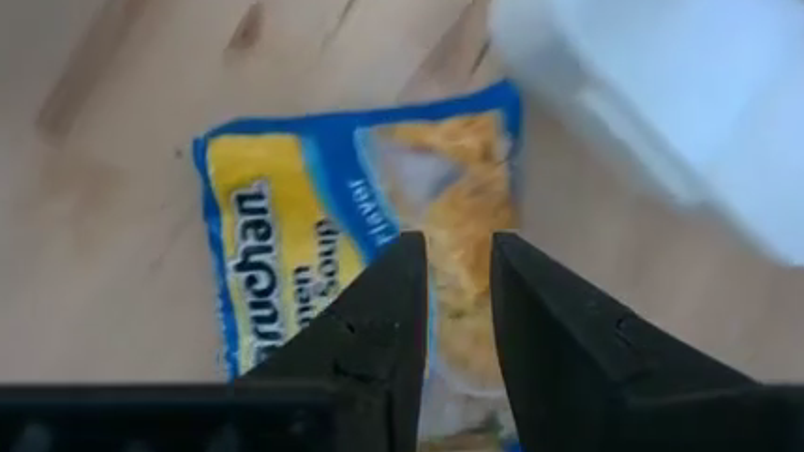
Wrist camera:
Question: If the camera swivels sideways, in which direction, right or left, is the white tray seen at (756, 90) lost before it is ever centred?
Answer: Left

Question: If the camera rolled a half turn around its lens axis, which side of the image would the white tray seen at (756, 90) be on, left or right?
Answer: Left

